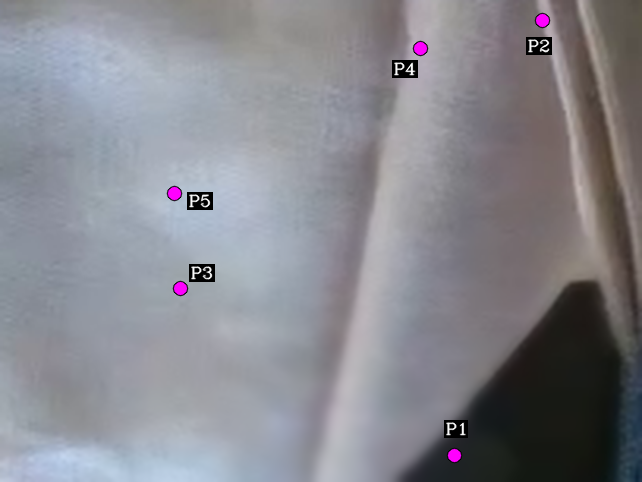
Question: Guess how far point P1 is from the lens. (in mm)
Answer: 68 mm

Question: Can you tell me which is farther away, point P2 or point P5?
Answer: point P5

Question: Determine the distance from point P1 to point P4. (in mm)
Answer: 71 mm

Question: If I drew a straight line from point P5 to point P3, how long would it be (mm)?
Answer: 13 mm

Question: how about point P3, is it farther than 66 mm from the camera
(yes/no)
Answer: yes

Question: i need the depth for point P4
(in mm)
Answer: 128 mm

